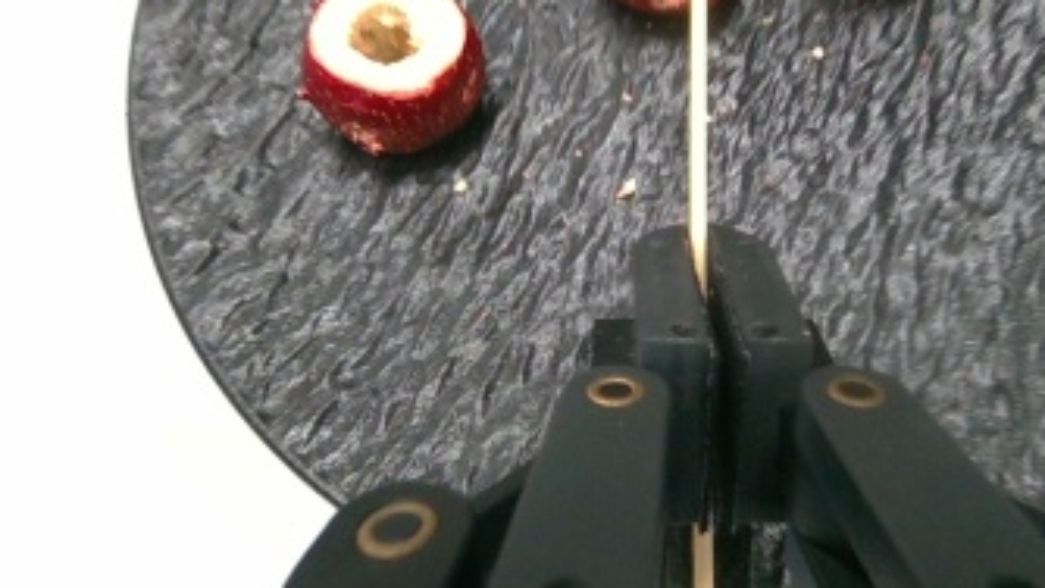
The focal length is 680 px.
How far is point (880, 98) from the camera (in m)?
0.133
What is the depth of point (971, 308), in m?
0.118
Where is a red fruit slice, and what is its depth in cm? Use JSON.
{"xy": [392, 48], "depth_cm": 12.2}
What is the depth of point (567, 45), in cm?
13.7
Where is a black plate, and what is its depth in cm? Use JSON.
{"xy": [999, 173], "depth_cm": 12.5}
